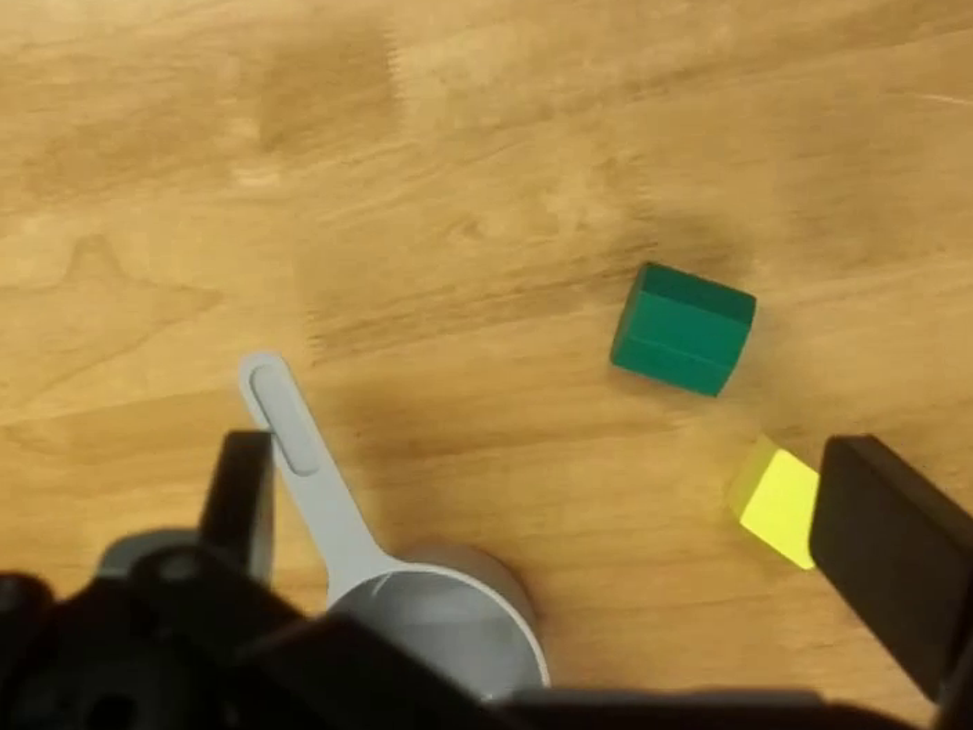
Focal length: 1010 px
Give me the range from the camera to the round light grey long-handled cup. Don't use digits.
thirty-nine centimetres
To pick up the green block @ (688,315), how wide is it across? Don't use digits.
four centimetres
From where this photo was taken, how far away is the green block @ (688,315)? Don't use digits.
thirty-three centimetres
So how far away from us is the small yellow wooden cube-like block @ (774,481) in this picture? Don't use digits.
thirty-three centimetres
